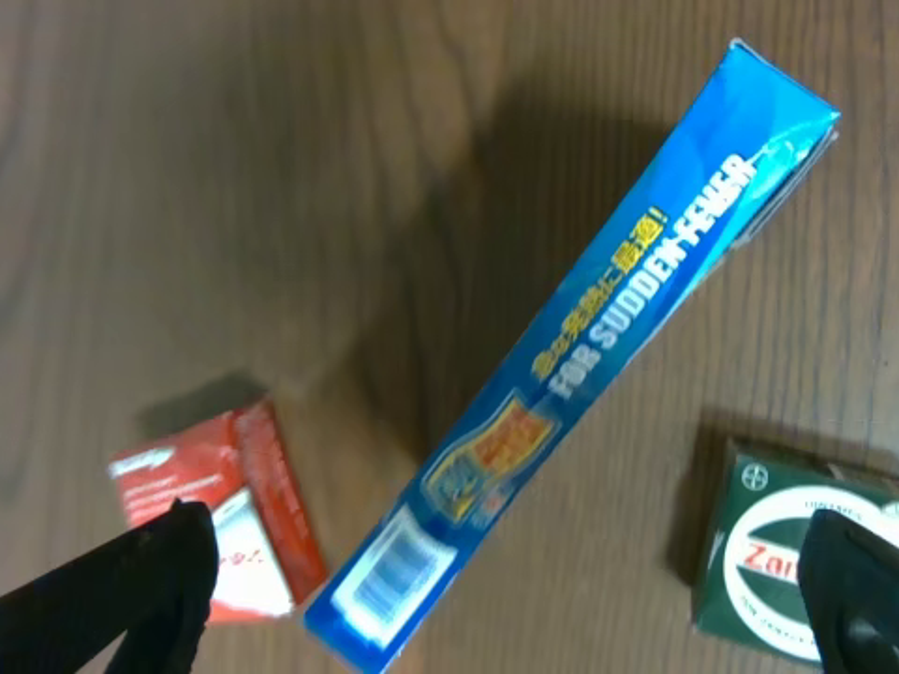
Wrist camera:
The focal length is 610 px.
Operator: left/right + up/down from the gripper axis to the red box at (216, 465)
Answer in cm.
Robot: 11.9 centimetres left, then 7.9 centimetres down.
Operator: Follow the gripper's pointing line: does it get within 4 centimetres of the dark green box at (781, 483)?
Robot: No.
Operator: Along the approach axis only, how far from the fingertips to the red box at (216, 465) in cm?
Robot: 12.8 centimetres.
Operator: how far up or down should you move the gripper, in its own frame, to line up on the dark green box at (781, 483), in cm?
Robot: 5.1 centimetres down.
